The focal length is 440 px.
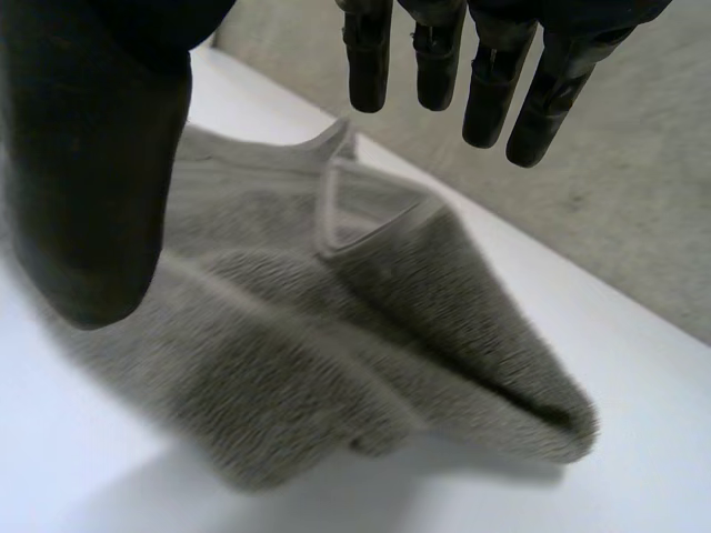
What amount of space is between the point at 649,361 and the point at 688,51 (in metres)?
0.36

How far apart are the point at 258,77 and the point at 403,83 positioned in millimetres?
297

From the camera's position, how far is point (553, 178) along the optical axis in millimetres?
606

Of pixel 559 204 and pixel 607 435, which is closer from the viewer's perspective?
pixel 607 435

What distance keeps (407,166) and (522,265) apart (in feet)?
0.85

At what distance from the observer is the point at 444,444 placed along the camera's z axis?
28.5 centimetres

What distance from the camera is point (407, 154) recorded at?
2.387 feet

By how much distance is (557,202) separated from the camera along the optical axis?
1.999 feet

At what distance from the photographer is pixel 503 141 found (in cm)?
63.6

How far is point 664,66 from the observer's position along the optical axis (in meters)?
0.51

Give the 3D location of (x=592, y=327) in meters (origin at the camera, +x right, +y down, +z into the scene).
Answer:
(0.268, 0.071, 0.483)

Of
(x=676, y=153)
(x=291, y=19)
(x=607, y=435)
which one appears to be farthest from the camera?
(x=291, y=19)

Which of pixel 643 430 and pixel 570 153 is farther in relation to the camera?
pixel 570 153

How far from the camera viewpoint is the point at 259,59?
0.87 metres

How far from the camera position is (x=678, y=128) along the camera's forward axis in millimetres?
516

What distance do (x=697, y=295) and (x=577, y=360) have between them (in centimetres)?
24.5

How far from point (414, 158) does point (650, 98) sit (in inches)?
12.80

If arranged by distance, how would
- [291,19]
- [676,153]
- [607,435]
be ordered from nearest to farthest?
[607,435], [676,153], [291,19]

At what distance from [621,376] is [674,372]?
0.294 ft

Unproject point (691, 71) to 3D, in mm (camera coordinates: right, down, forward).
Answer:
(391, -220, 499)

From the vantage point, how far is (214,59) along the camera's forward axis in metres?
0.81

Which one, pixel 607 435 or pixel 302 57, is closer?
pixel 607 435

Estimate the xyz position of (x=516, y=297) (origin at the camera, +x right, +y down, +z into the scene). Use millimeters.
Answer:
(179, 37, 477)
